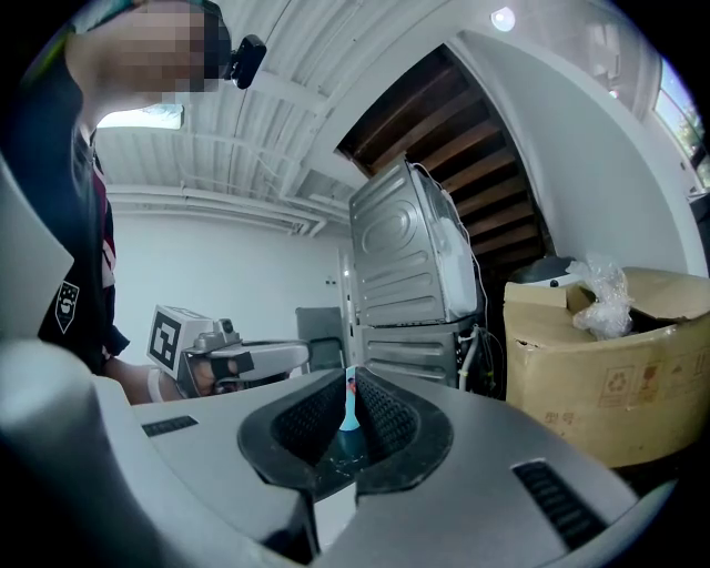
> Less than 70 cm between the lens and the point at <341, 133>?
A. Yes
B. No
B
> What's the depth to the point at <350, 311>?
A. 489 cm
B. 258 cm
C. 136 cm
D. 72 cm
B
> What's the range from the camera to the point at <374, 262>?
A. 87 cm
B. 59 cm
A
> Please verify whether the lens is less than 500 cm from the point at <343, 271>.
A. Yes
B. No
A
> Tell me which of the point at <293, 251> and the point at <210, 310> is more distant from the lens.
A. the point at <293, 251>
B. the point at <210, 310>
A
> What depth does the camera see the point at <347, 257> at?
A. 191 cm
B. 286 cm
B
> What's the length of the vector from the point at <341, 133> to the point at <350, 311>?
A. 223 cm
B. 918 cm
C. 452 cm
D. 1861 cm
A
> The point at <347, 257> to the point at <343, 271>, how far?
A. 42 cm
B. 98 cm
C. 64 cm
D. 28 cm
D
